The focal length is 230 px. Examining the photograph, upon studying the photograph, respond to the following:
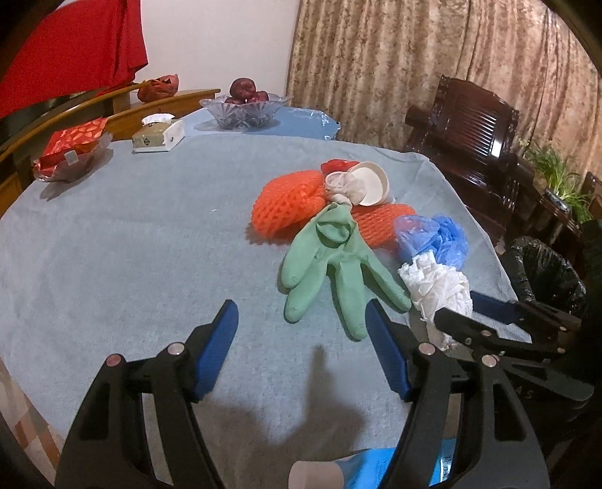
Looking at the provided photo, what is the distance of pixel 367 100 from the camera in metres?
1.797

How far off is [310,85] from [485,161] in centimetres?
181.0

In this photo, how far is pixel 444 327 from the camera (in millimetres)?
139

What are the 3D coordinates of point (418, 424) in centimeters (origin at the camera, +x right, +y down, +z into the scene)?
(3.1, 4.7, 4.2)

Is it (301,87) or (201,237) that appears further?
(301,87)

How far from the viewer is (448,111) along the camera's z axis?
1.280 meters

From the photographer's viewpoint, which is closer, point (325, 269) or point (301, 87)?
point (325, 269)

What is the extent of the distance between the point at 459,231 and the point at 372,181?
115 mm

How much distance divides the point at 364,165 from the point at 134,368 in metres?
0.271

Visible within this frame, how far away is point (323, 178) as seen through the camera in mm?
236

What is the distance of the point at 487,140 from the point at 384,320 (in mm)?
1924

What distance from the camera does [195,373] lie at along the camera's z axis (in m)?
0.064

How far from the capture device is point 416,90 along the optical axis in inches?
58.54

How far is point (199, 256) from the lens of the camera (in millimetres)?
215

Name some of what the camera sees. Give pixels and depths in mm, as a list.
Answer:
- green glove (334, 259): 203 mm

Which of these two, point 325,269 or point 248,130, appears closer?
point 325,269

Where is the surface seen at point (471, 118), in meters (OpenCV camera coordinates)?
(1.283, -0.976, 1.199)

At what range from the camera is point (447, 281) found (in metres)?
0.166
